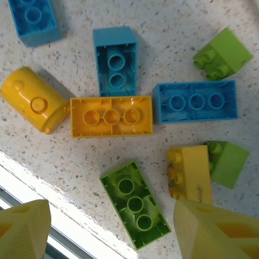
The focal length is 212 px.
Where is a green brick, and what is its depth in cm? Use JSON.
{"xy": [135, 204], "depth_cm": 16.8}
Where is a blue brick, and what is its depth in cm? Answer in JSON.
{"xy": [196, 101], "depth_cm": 17.1}
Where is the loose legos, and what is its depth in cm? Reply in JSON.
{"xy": [111, 116], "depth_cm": 16.9}
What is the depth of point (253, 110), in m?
0.192
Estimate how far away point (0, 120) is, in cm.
18.5
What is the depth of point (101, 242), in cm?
18.6
